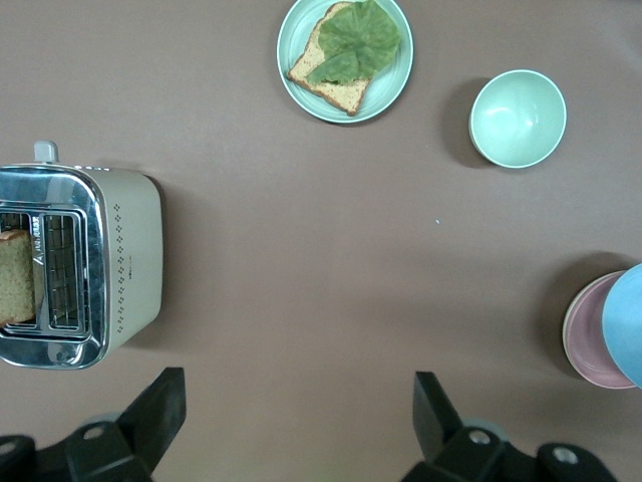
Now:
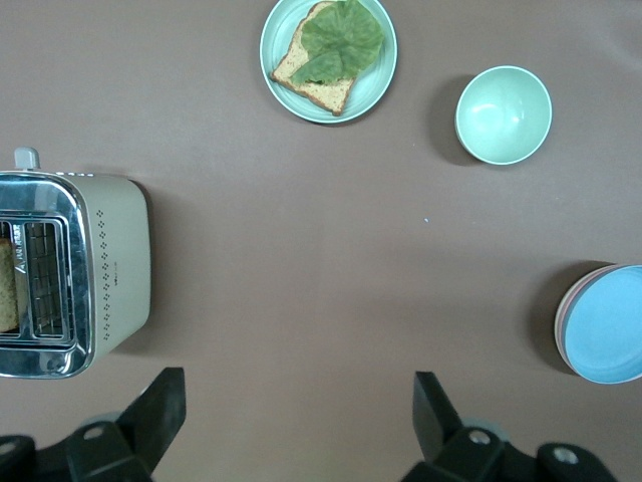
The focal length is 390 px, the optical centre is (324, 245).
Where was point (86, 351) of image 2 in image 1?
[101, 344]
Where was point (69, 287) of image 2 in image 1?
[86, 280]
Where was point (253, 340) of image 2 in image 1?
[262, 337]
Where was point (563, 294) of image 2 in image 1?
[572, 299]
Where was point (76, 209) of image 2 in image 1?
[95, 202]
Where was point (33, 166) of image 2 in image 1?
[52, 159]
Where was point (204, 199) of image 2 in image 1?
[217, 195]
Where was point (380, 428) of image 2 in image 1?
[386, 427]
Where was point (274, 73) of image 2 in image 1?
[290, 72]
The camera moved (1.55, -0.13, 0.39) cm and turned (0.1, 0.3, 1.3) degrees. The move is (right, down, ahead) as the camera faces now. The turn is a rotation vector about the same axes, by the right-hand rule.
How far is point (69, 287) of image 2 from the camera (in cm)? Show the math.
Match in image 1: (86, 280)
Lens distortion: small
With the camera's turn undone = (86, 280) rotated by (-0.1, -0.3, -1.3) degrees = (84, 286)
Parallax in x = 84 - 69 = 15 px
Pixels from centre = 84 - 324 = -240 px
Depth = (focal length * move right - pixels from centre * move ahead) / parallax = (390 * 1.55 - (-240) * 0.39) / 15 = (604.5 - (-93.6)) / 15 = 698.1 / 15 = 46.5 cm
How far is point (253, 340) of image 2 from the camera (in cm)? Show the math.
Match in image 1: (262, 337)
Lens distortion: small
With the camera's turn undone = (262, 337) rotated by (-0.1, -0.3, -1.3) degrees = (262, 339)
Parallax in x = 262 - 253 = 9 px, too small to triangulate
Depth ≈ 64.8 cm
